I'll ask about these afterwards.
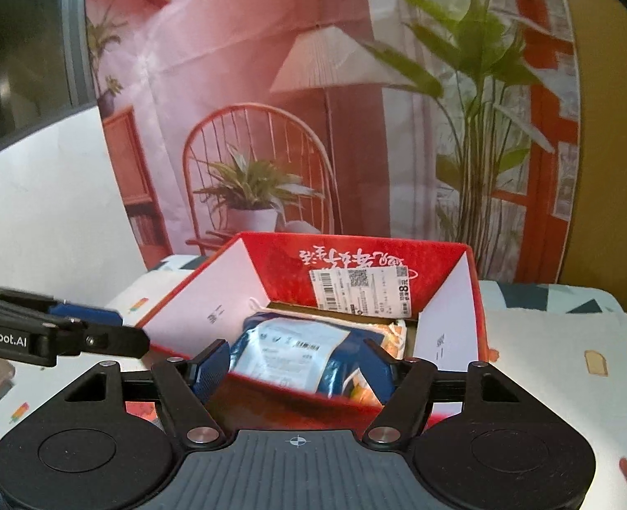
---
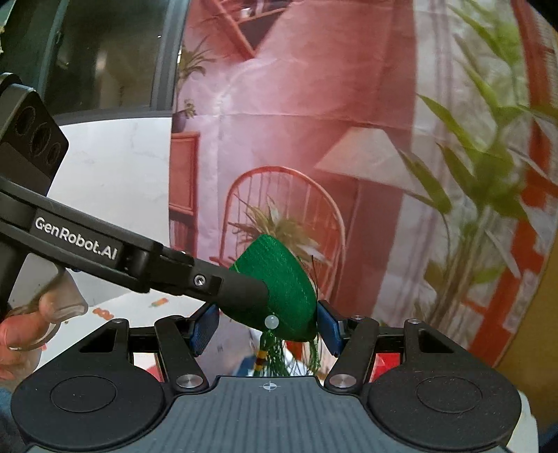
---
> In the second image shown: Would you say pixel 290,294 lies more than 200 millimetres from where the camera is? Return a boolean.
False
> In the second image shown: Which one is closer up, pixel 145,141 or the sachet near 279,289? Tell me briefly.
That would be the sachet near 279,289.
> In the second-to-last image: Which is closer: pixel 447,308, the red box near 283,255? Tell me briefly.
Pixel 447,308 is nearer.
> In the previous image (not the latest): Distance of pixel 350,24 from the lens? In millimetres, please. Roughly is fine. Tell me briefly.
Pixel 350,24 sits about 460 millimetres away.
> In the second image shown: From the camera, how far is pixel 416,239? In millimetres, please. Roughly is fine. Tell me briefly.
Roughly 528 millimetres from the viewpoint.
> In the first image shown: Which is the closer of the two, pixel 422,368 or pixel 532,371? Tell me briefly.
Looks like pixel 422,368.
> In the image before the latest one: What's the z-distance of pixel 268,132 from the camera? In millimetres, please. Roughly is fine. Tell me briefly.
About 632 millimetres from the camera.
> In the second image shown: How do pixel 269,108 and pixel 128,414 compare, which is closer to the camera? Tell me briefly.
Pixel 128,414 is nearer.
